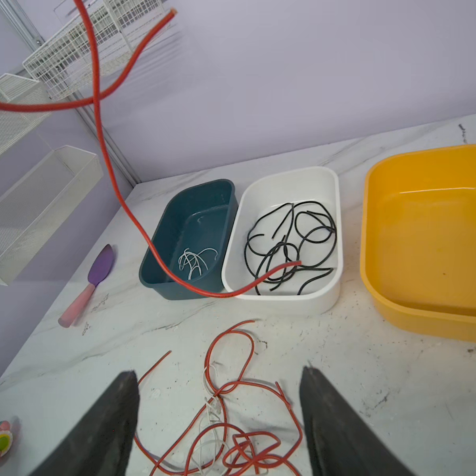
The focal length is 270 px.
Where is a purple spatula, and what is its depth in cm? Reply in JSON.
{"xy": [102, 263], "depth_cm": 65.7}
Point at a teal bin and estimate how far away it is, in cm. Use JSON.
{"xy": [195, 223], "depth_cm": 60.7}
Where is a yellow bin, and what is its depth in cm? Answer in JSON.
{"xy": [470, 268], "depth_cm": 31.4}
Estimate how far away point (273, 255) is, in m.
0.451
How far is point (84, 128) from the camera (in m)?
0.804
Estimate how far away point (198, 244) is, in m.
0.556
